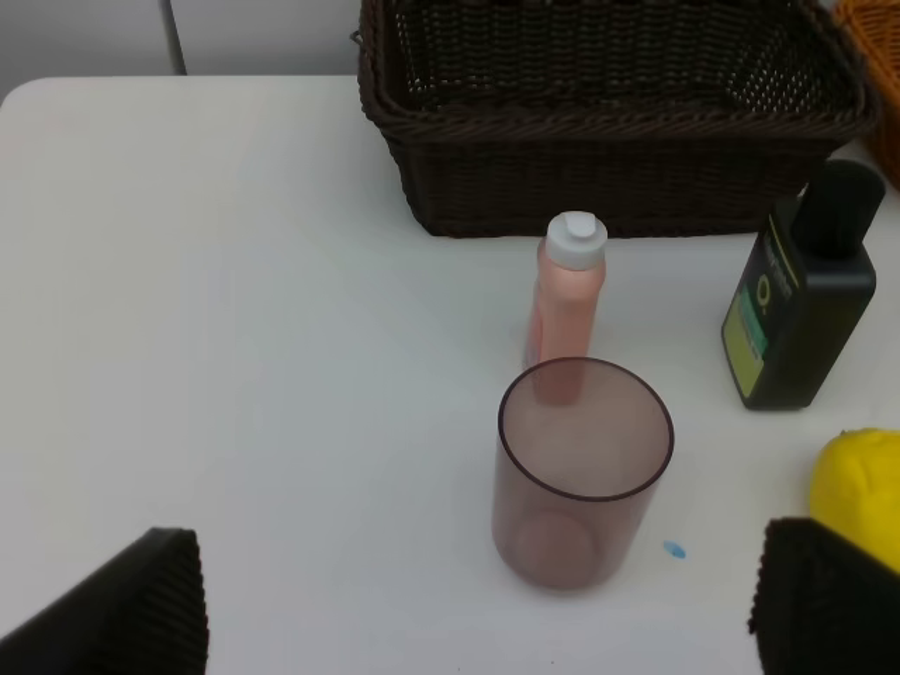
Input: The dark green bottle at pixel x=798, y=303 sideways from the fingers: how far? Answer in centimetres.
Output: right by 15.7 centimetres
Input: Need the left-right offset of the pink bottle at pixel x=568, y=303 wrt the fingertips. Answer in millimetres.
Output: right by 51 millimetres
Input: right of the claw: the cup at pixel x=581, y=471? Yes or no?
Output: yes
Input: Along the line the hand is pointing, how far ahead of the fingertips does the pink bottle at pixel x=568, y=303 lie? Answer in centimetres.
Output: 27.8 centimetres
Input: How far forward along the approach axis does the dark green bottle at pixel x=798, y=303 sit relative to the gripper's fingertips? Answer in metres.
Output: 0.273 metres
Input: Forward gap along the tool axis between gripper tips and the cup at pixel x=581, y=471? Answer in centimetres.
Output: 22.0 centimetres
